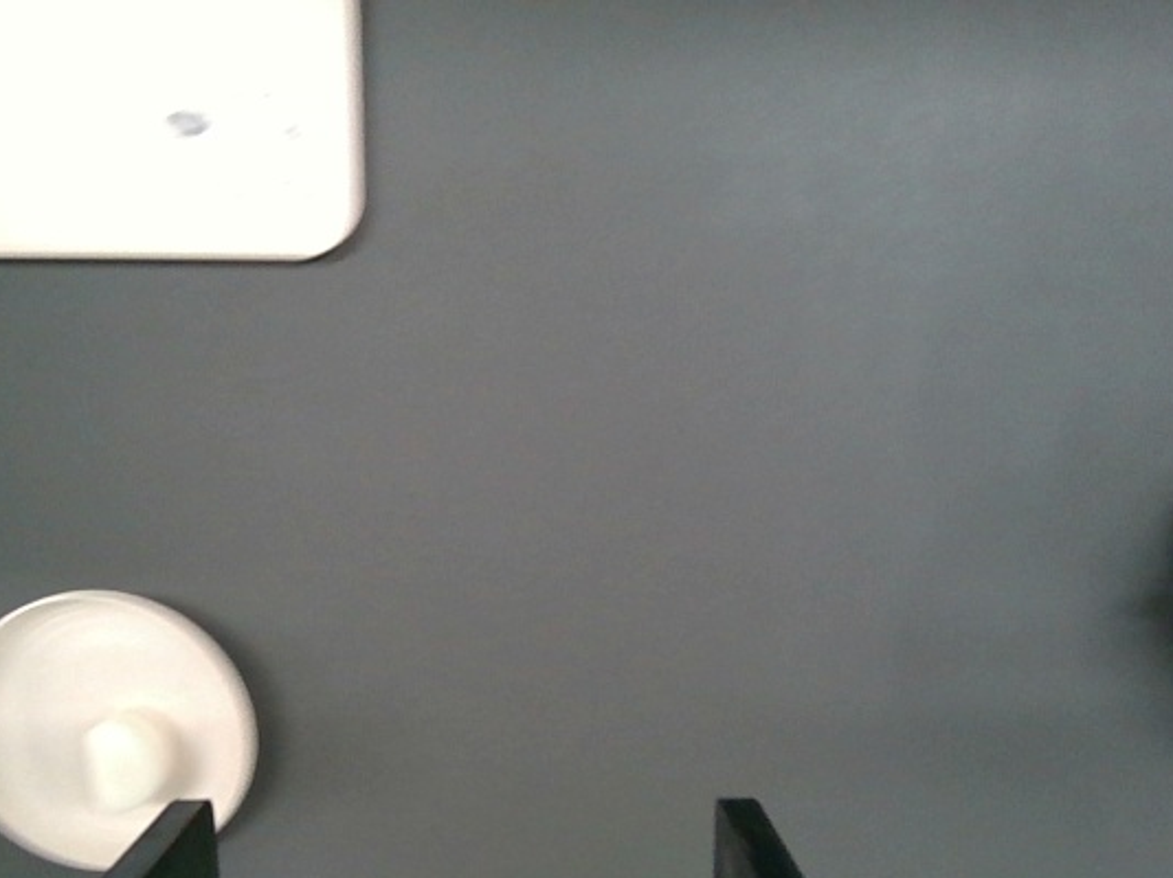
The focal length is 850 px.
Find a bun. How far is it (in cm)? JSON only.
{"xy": [126, 758], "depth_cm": 54.7}
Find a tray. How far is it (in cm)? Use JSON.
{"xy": [95, 130], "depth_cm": 50.9}
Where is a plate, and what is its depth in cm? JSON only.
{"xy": [16, 679], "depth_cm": 57.4}
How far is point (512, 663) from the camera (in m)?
0.585
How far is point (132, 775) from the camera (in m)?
0.548
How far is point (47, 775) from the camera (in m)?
0.588
